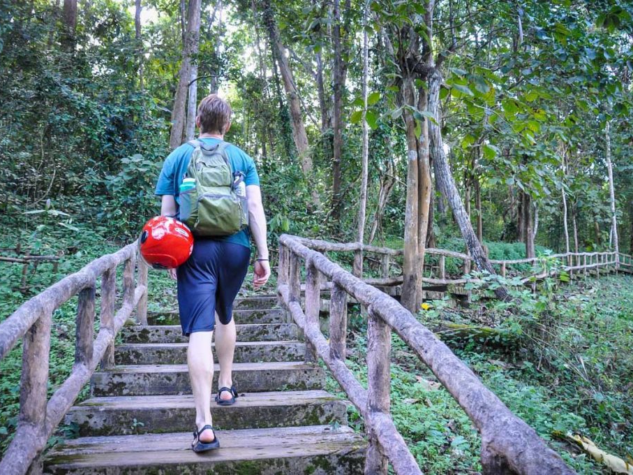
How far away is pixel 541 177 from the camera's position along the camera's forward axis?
8.74m

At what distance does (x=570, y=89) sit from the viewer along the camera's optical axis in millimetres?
5463

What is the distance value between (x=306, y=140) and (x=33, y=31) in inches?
305

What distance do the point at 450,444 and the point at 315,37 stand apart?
6694 millimetres

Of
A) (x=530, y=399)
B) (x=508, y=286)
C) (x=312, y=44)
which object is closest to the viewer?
(x=530, y=399)

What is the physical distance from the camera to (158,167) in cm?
970

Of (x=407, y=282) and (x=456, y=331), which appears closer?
(x=456, y=331)

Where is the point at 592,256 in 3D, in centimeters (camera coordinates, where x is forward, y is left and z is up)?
(2580, -1448, -96)

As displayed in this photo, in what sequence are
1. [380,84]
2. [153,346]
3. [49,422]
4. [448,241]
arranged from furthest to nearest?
[448,241], [380,84], [153,346], [49,422]

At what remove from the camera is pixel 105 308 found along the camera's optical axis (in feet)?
12.4

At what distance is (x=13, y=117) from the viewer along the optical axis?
34.8ft

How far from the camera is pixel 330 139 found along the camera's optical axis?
13.0 m

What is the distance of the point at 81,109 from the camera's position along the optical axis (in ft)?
35.9

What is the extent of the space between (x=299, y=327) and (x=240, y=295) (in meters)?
2.72

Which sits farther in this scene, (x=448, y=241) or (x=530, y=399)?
(x=448, y=241)

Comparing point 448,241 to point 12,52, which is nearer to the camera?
point 12,52

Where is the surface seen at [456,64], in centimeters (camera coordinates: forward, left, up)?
(973, -277, 342)

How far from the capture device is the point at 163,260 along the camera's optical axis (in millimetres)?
2777

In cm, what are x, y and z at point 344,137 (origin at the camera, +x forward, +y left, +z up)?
(1249, -71, 255)

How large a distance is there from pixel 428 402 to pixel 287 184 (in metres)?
6.31

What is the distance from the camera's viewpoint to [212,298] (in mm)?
3016

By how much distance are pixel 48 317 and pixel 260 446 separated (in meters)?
1.44

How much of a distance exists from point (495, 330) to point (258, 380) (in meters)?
5.16
